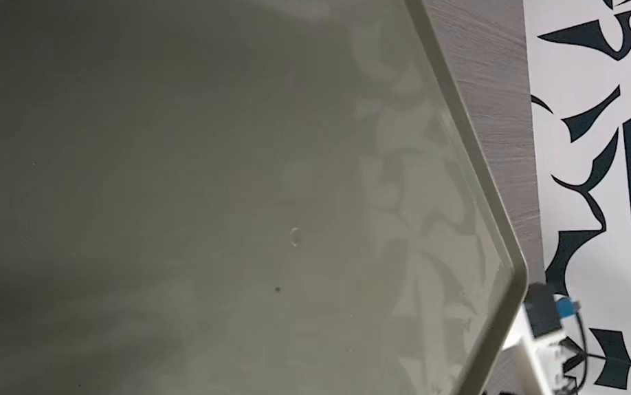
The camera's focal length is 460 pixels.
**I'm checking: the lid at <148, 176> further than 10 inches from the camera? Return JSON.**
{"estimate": false}

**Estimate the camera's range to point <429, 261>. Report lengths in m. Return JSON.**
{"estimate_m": 0.175}

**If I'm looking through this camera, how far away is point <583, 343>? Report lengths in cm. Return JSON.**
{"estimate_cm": 71.8}

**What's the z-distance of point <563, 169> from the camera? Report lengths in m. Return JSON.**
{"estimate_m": 0.723}

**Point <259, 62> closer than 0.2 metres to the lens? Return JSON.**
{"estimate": true}

